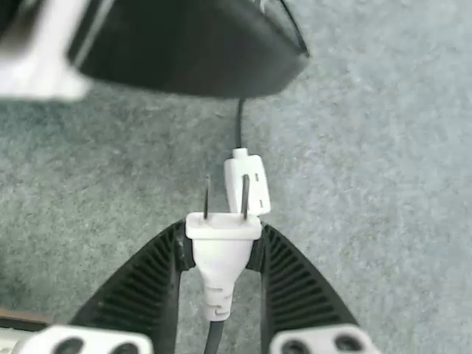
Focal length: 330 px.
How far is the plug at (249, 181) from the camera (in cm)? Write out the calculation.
Physical size ≈ 3.5 cm
Opposite edges: (226, 185), (266, 179)
Apparent size = sqrt((266 - 226)^2 + (185 - 179)^2) = 40 px
Depth = focal length * physical size / apparent size = 330 * 3.5 / 40 = 28.9 cm
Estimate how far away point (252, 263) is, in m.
0.12
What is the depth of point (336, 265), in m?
0.33
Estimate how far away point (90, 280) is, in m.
0.25
